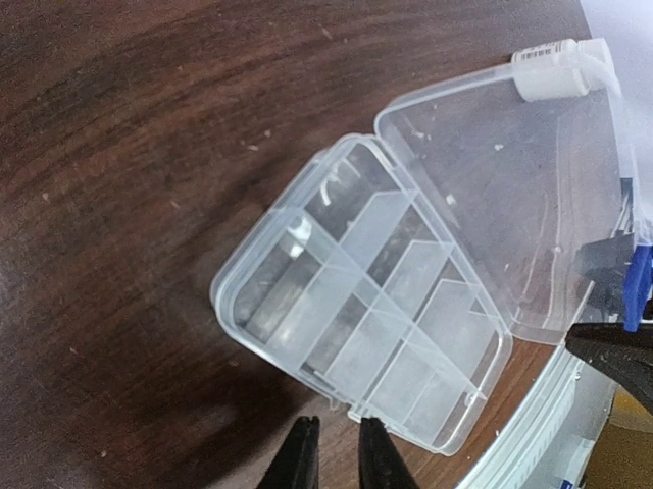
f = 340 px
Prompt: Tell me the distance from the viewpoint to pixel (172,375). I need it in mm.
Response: 82

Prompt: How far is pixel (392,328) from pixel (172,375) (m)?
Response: 0.075

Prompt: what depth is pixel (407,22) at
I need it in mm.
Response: 117

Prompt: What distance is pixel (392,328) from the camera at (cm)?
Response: 12.0

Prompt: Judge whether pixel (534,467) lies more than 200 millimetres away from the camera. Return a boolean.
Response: true

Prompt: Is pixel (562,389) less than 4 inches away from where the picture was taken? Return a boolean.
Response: false

